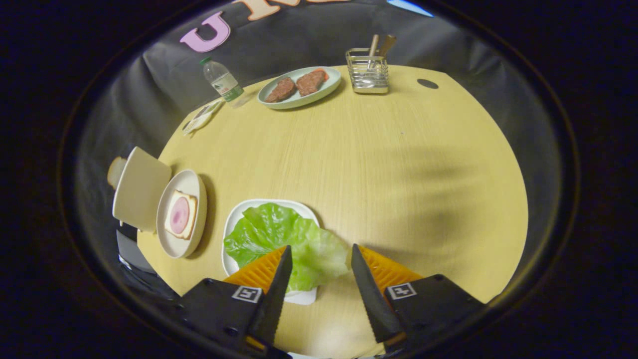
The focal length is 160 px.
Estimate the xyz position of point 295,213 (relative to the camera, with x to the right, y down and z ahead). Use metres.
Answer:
(-0.032, 0.036, 0.184)

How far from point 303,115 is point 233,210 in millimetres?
234

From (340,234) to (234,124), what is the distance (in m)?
0.38

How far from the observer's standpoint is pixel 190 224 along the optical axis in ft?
0.69

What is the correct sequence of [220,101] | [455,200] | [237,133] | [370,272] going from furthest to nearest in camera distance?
[220,101]
[237,133]
[455,200]
[370,272]

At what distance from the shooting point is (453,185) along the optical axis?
0.556 feet

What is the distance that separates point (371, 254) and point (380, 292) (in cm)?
5.3

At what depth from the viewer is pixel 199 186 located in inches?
8.90

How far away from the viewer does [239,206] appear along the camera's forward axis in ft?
0.69

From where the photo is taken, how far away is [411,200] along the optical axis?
0.574 ft

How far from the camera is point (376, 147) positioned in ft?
0.73

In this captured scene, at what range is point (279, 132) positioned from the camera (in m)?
0.28

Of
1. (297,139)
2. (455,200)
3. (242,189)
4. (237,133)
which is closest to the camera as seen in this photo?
(455,200)

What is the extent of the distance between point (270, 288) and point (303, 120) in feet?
0.98

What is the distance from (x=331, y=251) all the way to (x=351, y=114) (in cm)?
25.4

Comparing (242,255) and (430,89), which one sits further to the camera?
(430,89)

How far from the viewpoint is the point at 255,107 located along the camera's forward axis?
0.36 meters

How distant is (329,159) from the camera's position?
0.23 metres

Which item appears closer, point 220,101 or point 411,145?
point 411,145

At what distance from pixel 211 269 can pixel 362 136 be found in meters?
0.35

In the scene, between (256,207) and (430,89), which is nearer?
(256,207)

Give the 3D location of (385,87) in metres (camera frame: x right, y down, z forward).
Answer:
(0.129, -0.236, 0.262)

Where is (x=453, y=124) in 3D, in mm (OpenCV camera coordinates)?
(249, -136, 216)
